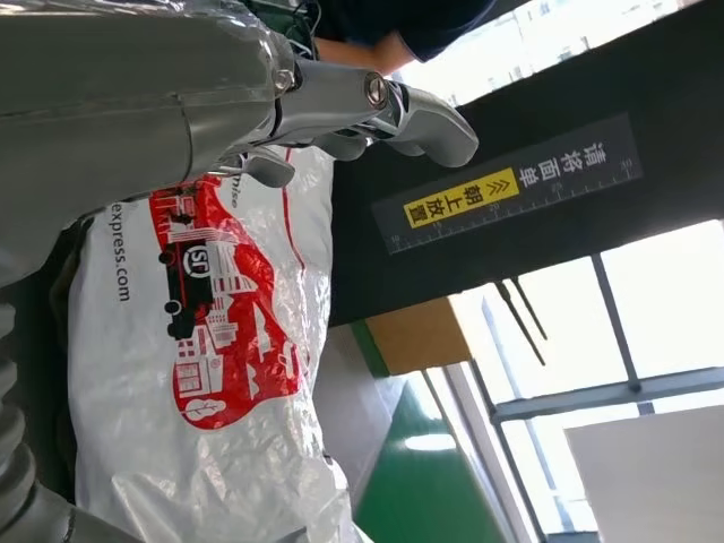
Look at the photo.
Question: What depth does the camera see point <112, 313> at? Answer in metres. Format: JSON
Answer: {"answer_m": 0.214}

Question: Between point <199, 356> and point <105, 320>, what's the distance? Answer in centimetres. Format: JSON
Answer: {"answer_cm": 4.4}

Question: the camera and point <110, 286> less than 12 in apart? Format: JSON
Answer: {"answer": true}

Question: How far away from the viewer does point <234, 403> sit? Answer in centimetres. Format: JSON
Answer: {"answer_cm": 22.5}

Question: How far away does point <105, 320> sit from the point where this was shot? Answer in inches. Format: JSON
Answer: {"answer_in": 8.4}

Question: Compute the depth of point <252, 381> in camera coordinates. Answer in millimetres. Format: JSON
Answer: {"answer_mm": 226}

